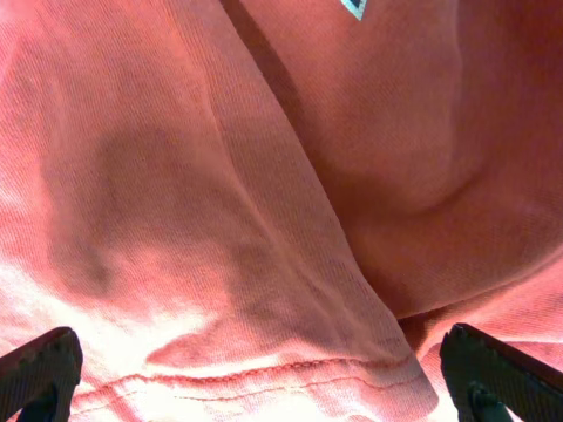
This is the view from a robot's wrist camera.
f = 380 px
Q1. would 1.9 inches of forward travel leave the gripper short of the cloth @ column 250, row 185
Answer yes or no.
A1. no

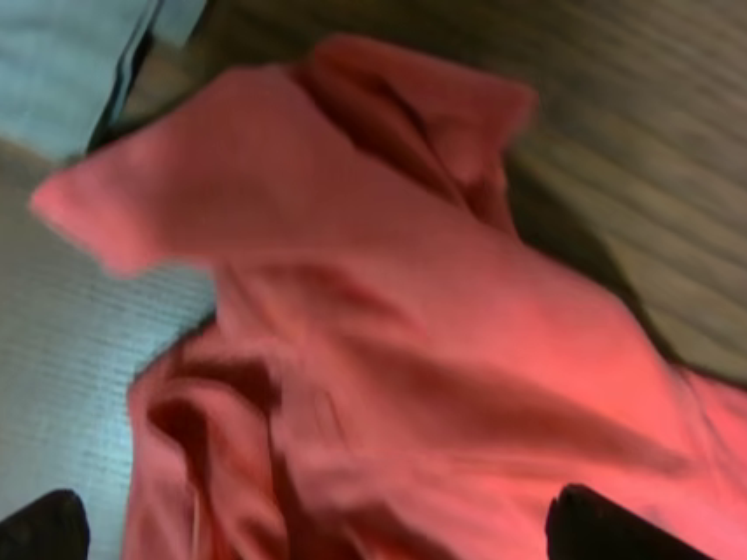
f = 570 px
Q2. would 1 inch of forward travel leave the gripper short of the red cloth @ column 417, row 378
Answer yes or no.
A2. yes

